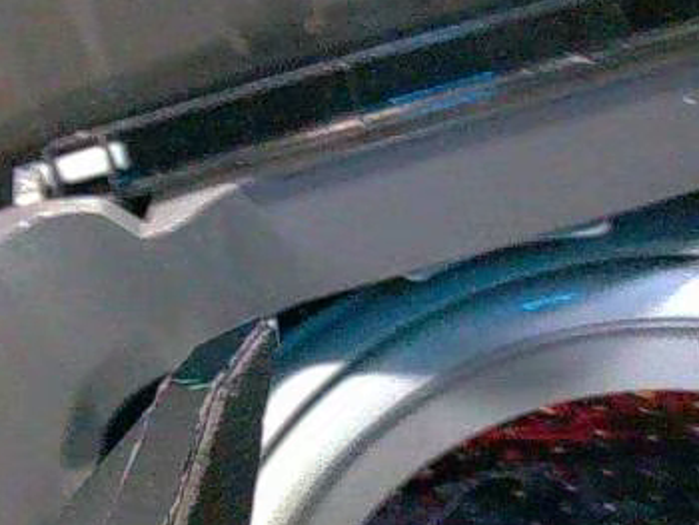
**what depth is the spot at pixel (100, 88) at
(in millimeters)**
328 millimeters.

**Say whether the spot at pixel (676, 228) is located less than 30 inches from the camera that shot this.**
Yes.

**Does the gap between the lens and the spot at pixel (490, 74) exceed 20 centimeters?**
Yes.

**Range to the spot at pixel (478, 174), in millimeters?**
347 millimeters.

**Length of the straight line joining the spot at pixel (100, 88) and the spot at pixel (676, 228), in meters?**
0.286 meters.

